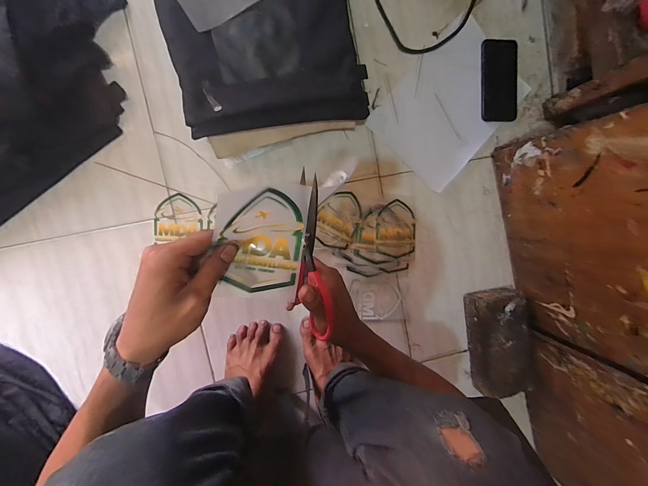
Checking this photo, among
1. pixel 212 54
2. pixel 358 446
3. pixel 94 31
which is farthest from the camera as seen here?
pixel 94 31

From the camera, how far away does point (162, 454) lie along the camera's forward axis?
0.669ft

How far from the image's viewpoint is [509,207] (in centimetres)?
57.5

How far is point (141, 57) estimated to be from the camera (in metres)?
0.509

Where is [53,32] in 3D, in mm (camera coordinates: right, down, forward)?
(-420, -327, 457)

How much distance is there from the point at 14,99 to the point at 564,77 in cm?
99.2

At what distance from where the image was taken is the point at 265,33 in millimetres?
451

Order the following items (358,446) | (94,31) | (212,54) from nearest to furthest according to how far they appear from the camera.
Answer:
(358,446)
(212,54)
(94,31)

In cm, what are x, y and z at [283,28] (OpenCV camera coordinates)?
(-6.2, -33.0, 45.4)

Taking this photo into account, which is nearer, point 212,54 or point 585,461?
point 212,54

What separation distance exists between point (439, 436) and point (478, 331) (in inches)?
16.52

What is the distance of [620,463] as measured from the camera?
1.461 ft

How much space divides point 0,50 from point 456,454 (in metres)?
0.731

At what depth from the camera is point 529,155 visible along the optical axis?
0.496 meters

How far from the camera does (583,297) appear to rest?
461 millimetres

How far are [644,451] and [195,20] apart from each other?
874mm

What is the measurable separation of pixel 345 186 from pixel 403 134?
0.153 m

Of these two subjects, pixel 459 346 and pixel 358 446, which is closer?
pixel 358 446

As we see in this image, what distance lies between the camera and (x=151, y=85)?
51.3 centimetres

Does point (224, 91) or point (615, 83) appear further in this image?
point (615, 83)

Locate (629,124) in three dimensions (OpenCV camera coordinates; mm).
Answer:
(368, -143, 354)

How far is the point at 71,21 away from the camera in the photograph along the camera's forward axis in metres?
0.468

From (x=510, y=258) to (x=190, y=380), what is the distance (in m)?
0.680
